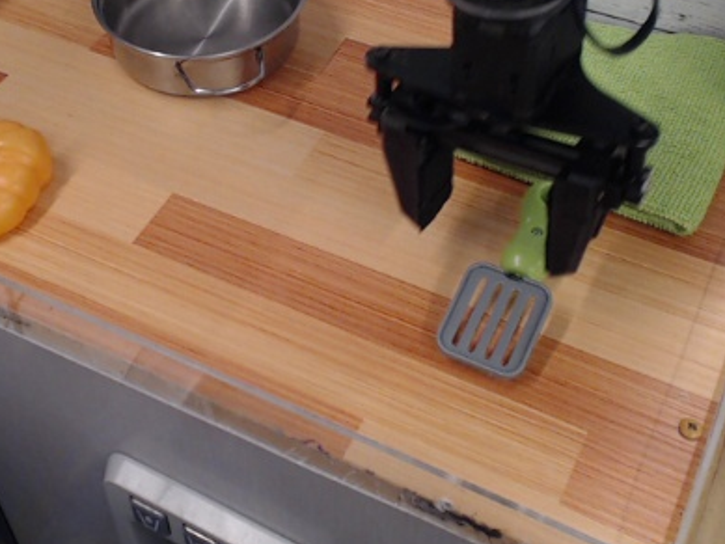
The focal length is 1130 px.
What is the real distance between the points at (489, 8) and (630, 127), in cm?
6.4
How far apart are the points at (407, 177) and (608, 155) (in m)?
0.075
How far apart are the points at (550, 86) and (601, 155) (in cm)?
2.8
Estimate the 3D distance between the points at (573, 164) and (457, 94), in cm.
4.4
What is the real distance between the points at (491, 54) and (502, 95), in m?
0.016
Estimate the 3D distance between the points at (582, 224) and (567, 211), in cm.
0.7
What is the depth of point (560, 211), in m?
0.376
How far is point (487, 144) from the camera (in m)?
0.388
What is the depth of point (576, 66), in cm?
38.2
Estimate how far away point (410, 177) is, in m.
0.406
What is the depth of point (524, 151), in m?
0.381
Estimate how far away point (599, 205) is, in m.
0.368
